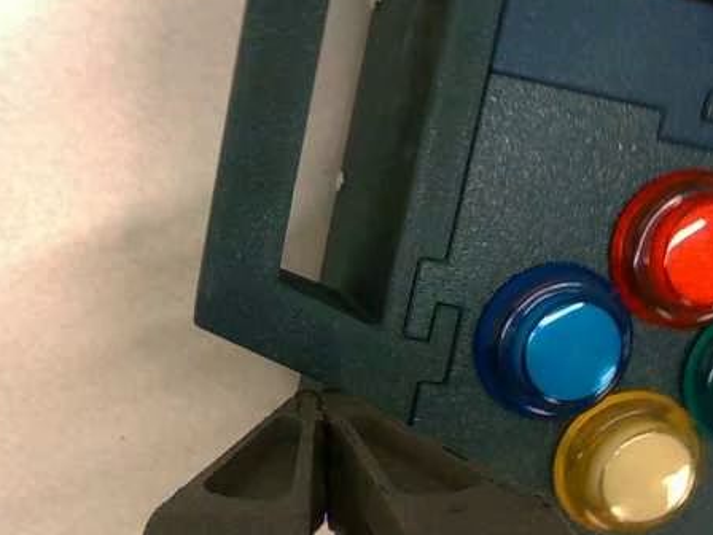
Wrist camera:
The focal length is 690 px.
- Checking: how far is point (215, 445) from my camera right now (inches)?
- Depth: 8.9 in.
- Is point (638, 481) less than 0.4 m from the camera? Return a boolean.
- true
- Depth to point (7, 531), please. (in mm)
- 215 mm or so.
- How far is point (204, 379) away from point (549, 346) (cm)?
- 11.7 cm or so.
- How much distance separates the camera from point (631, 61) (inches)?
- Looks like 6.1 in.
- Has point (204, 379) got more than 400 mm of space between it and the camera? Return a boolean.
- false
